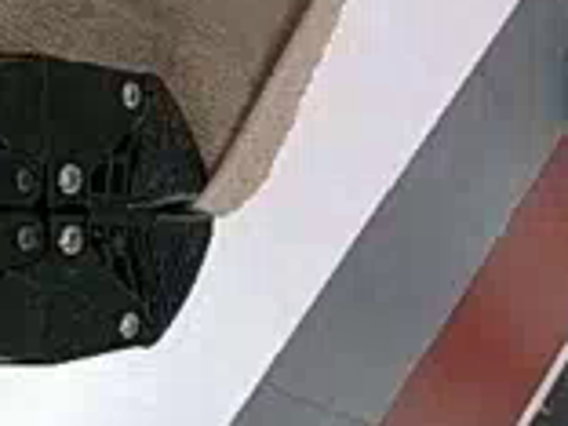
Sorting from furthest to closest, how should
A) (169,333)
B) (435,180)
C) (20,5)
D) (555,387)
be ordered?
(555,387) > (435,180) > (169,333) > (20,5)

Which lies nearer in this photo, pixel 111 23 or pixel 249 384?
pixel 111 23

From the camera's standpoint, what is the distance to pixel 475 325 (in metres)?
2.250

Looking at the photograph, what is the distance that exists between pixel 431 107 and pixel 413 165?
1364 millimetres

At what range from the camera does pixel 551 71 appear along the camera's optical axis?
6.418 feet

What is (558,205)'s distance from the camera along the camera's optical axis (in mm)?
2297

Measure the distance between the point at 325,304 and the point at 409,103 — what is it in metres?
1.375

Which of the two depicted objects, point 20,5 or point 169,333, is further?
point 169,333

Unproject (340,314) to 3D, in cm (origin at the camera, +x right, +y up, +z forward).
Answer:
(13.0, -22.7, 178.6)

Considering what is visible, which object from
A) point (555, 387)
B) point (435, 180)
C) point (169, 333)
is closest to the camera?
point (169, 333)

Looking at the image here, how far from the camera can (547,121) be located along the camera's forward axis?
6.717ft

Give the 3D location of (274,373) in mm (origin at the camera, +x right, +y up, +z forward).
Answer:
(-11, -336, 1711)

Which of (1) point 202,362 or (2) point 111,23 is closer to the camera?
(2) point 111,23

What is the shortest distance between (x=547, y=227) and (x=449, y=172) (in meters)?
0.647

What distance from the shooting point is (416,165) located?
1747mm

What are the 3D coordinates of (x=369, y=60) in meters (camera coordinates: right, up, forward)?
(0.039, 0.069, 0.358)

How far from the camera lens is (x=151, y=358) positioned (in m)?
0.345

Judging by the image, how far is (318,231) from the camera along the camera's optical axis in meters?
0.377

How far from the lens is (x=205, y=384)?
1.214ft

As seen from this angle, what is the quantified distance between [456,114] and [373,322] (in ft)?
1.733

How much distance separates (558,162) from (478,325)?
21.13 inches

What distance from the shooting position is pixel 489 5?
0.394 metres

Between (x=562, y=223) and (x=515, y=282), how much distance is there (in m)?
0.255
